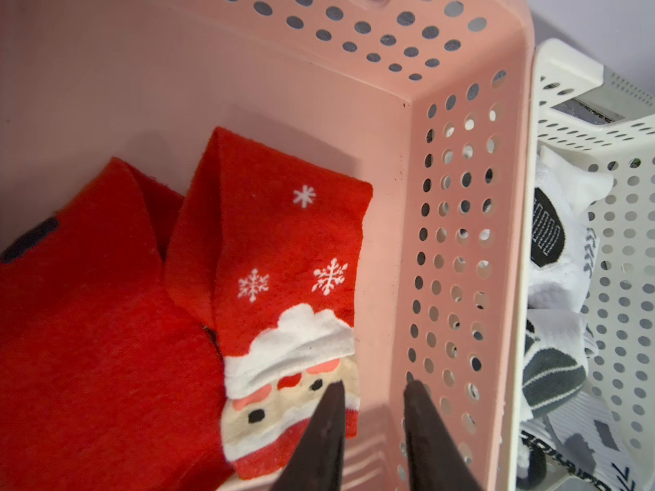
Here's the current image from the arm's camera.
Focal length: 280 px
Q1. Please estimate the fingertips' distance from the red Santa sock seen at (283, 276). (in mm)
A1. About 73 mm.

